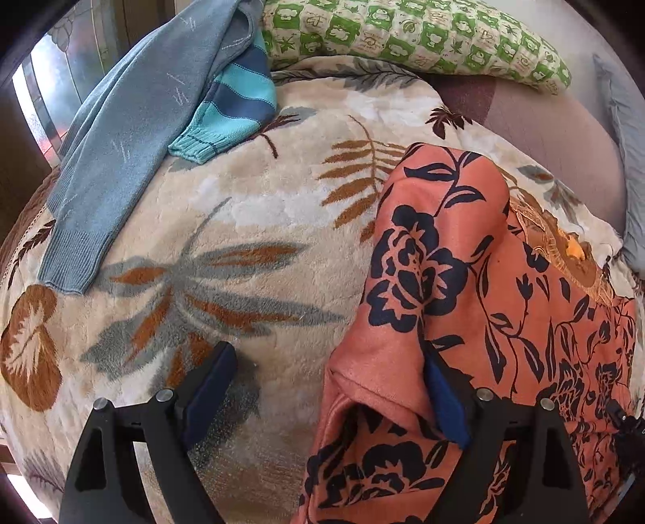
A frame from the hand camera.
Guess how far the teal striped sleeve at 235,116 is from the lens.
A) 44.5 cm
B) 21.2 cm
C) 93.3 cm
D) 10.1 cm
B
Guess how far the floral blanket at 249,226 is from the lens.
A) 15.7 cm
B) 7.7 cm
A
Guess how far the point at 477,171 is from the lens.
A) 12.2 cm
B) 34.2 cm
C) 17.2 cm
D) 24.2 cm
A
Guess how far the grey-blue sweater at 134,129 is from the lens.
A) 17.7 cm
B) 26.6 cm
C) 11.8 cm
A
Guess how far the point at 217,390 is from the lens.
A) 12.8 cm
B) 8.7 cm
B
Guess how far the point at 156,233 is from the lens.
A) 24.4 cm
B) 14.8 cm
B
